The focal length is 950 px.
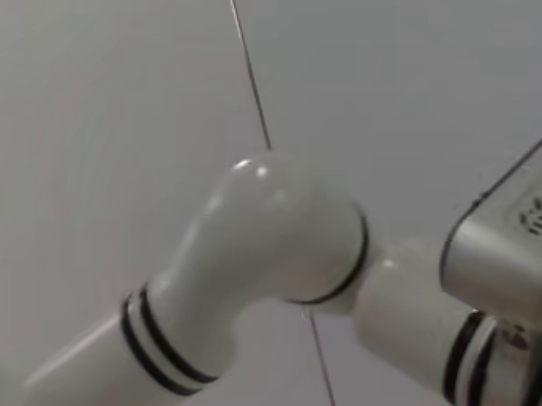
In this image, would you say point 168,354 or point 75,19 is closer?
point 168,354

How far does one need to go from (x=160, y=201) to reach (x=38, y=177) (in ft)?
0.361

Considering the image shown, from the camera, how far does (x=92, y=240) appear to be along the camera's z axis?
2.872 ft

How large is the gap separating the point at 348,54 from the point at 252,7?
0.103 metres

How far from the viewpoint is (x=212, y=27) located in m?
0.915

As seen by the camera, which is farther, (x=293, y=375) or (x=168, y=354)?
(x=293, y=375)

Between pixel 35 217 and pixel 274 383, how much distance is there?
10.23 inches

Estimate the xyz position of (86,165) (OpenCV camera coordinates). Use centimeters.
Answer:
(-16.8, -3.5, 89.0)

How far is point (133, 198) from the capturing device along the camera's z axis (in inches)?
34.84

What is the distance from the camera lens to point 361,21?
35.79 inches

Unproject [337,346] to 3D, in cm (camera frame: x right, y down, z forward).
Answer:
(6.0, 13.0, 86.4)

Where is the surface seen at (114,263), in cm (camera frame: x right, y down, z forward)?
(-14.0, 5.4, 87.2)

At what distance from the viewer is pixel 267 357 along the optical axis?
0.860m

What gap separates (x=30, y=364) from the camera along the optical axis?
2.786 ft

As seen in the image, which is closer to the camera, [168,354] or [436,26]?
[168,354]

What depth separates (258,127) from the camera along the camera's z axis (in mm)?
898

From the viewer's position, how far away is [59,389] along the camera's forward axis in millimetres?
505

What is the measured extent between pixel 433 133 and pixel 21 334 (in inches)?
16.21

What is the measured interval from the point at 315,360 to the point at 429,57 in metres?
0.305

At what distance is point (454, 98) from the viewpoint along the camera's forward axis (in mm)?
897

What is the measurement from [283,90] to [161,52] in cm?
12.0
